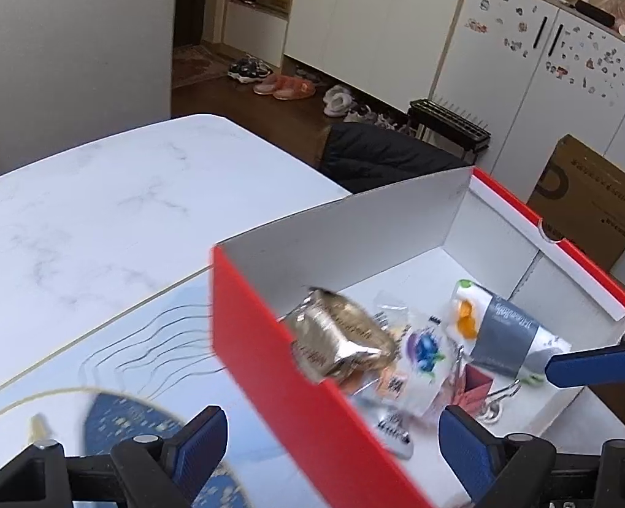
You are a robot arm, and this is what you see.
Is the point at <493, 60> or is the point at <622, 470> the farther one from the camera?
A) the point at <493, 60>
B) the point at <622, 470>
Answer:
A) the point at <493, 60>
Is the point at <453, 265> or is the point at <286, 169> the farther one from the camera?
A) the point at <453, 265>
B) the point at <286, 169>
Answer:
B) the point at <286, 169>
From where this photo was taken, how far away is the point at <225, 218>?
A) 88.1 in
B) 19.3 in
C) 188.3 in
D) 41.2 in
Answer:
B) 19.3 in
